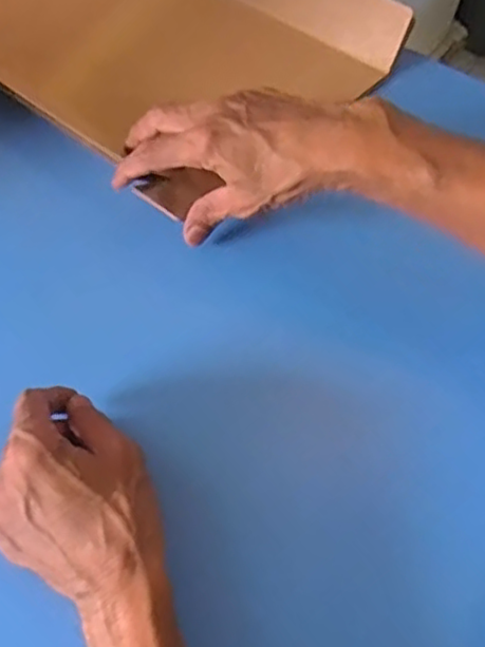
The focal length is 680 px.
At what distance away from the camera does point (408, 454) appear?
45.5 centimetres

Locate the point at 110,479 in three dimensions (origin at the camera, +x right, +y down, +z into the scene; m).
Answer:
(-0.066, 0.079, 0.332)

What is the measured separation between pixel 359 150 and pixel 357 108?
0.031m

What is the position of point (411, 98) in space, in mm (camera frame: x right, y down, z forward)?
(146, -193, 640)

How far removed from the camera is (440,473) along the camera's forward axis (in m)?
0.449

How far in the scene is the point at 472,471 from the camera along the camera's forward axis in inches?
17.57

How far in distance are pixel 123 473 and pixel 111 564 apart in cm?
4.6

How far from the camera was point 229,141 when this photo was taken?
443 mm

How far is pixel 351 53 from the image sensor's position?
0.644m

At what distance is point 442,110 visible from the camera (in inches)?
24.86

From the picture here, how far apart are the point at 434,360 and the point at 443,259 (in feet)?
0.225

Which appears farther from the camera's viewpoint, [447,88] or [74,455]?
[447,88]

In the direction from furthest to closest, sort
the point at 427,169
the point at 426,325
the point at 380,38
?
the point at 380,38, the point at 426,325, the point at 427,169

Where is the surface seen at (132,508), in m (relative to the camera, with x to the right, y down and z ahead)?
(-0.055, 0.092, 0.328)

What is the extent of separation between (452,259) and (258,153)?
149mm

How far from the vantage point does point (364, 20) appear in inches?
24.70

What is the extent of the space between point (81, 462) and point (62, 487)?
0.016 meters

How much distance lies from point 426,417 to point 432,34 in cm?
149.6

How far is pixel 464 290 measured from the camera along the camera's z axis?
0.474 meters

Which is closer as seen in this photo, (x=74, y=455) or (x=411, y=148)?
(x=74, y=455)

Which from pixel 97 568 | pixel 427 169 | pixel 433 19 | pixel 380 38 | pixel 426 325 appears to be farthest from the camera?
pixel 433 19

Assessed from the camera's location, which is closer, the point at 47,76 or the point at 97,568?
the point at 97,568

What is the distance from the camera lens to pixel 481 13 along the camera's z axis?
5.531 feet
